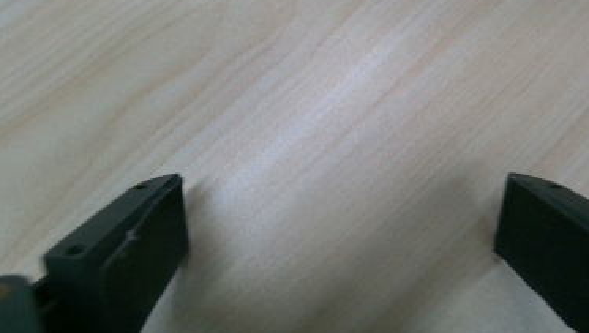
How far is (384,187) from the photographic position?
101 mm

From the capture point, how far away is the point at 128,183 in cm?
10.3

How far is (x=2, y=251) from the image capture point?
100 mm

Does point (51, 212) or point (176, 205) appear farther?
point (51, 212)

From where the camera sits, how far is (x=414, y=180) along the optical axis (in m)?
0.10

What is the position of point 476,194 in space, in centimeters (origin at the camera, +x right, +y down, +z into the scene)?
(5.4, 0.8, 9.9)

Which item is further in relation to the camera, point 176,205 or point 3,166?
point 3,166

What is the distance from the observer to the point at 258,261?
97 millimetres

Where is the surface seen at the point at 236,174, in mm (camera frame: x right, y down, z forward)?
(-17, 2, 103)

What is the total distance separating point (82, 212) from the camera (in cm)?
10.2

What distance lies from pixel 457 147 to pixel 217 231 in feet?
0.25

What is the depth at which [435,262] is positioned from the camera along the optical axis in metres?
0.10

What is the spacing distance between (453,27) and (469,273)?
3.08 inches

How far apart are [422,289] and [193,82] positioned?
0.09 m

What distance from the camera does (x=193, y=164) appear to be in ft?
0.34

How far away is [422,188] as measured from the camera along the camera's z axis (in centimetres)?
10.0

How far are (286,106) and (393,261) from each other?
2.20 inches

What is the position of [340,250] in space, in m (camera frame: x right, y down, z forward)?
(0.013, 0.024, 0.097)

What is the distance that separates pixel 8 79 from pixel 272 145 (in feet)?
0.28

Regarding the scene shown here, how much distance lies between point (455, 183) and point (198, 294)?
81 millimetres
